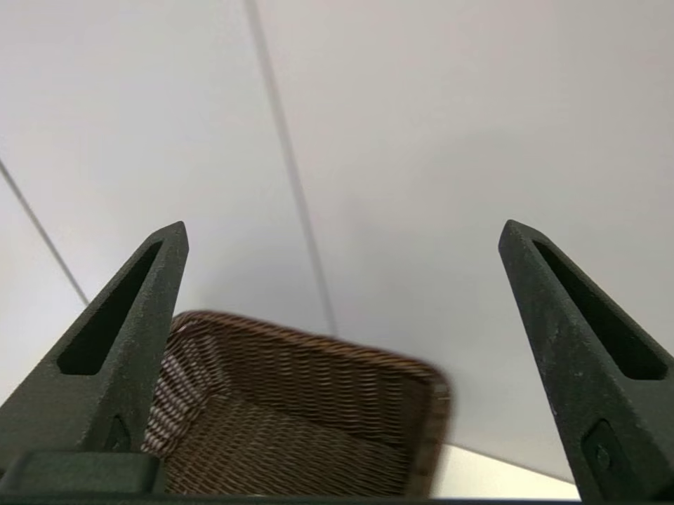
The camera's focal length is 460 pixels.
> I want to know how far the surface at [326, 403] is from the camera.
I'd estimate 17.0 inches.
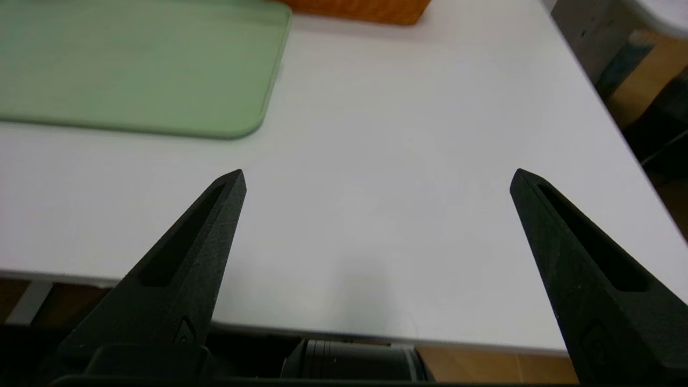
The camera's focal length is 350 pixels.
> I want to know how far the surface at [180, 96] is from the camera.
I'd estimate 14.6 inches.
